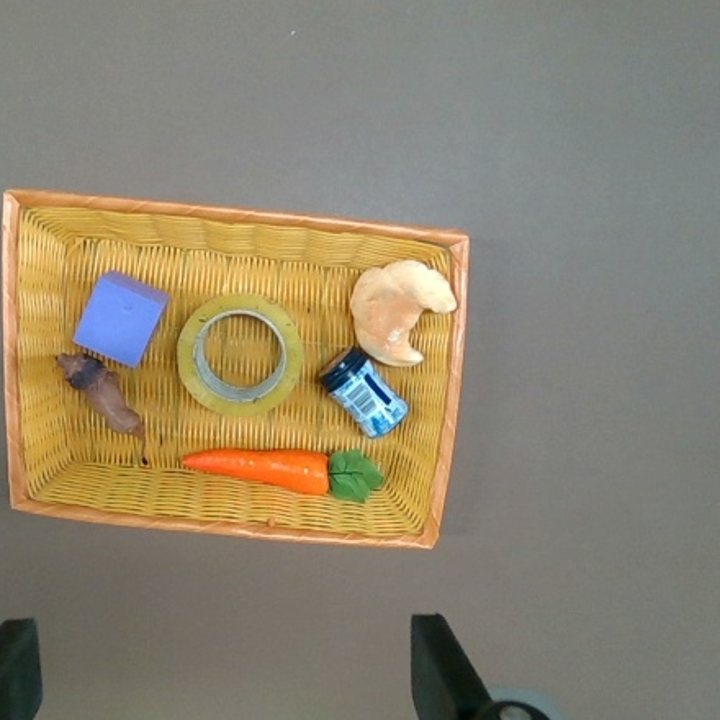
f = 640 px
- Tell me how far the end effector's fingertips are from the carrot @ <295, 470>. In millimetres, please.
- Close to 443 millimetres.
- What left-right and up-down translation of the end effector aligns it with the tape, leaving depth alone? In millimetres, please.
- Needs 23 millimetres left and 7 millimetres up to point at the tape.
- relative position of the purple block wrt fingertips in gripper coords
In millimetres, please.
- Go 108 millimetres left, 88 millimetres up and 393 millimetres forward.
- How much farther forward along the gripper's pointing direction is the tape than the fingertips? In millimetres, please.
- Something like 416 millimetres.
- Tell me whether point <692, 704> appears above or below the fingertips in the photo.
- In the photo, point <692, 704> is below the fingertips.
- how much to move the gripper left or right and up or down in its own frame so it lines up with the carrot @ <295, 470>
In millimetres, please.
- The alignment correction needed for the carrot @ <295, 470> in the gripper frame is 40 millimetres right and 63 millimetres down.
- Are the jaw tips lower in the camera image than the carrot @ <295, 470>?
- Yes.
